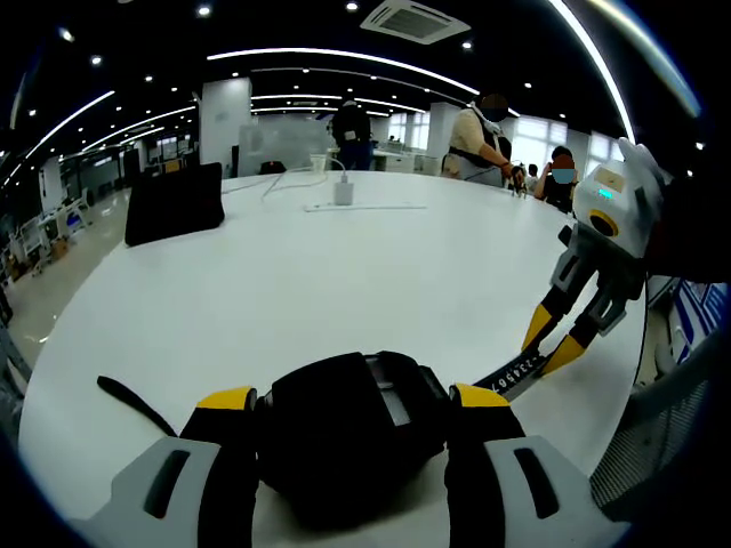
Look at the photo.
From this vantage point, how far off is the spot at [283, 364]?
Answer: about 17.6cm
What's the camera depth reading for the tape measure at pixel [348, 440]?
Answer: about 6.6cm
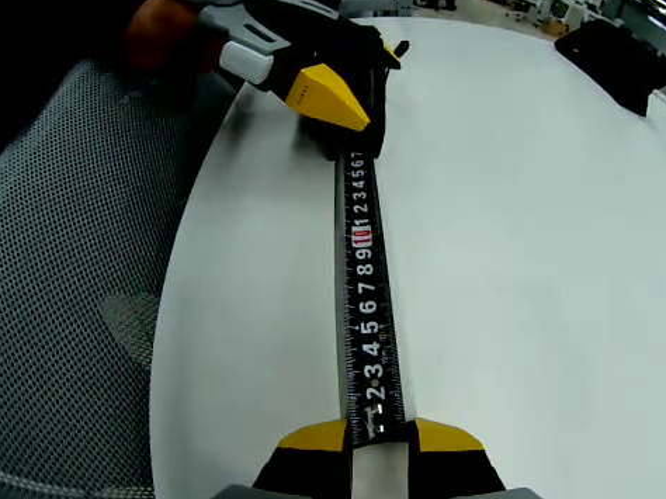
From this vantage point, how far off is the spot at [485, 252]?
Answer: about 15.3cm
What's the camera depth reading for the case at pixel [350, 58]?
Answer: about 16.6cm
